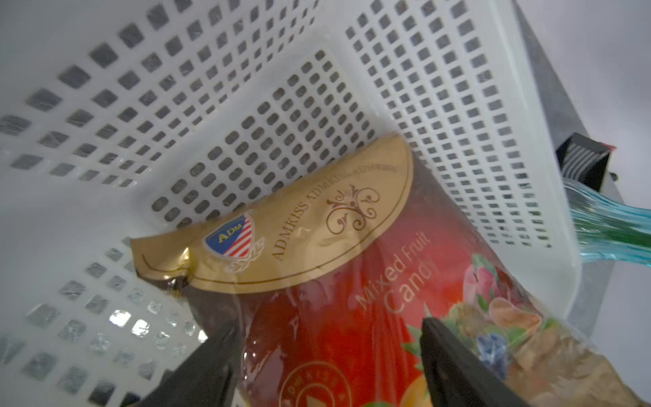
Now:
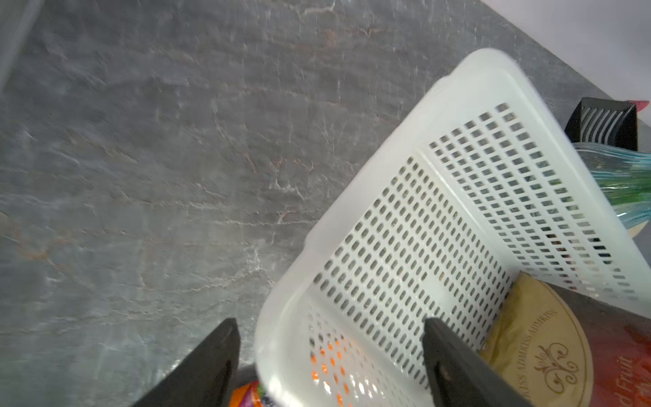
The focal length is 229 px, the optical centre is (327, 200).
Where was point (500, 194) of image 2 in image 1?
[496, 218]
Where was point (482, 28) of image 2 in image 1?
hidden
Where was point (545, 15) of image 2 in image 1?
[570, 36]
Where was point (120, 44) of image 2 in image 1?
out of view
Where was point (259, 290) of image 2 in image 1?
hidden
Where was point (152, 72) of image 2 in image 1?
out of view
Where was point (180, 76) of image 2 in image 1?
out of view
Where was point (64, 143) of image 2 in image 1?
out of view
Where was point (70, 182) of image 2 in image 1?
out of view
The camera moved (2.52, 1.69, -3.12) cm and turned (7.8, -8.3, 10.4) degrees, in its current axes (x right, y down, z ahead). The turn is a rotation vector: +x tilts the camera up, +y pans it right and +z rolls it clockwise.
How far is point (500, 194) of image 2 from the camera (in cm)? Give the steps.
Match in image 1: (496, 218)
Lens distortion: small
With the camera's turn undone = (496, 218) rotated by (-7.8, 8.3, -10.4) degrees = (560, 215)
Shift in x = 560 − 500 = 60 px
Pixels from centre = 560 − 327 = 233 px
Depth = (focal length × move right − pixels from centre × move ahead) ÷ shift = (229 × 2.52 − 233 × (-3.12)) ÷ 60 = (577.08 − (-726.96)) ÷ 60 = 1304.04 ÷ 60 = 21.7 cm
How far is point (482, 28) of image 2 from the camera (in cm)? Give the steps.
Match in image 1: hidden, so can't triangulate
Estimated depth ≈ 31.8 cm
